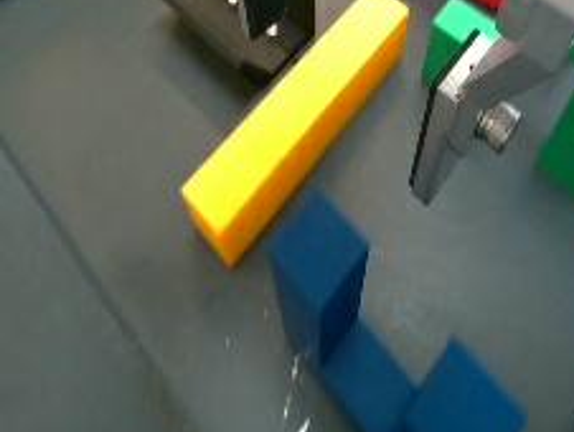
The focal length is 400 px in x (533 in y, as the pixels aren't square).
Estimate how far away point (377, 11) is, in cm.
31.3
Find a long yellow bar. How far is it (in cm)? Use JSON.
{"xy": [234, 196], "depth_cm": 24.5}
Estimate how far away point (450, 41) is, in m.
0.29
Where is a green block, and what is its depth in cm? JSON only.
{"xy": [458, 19], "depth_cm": 29.7}
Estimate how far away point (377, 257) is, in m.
0.27
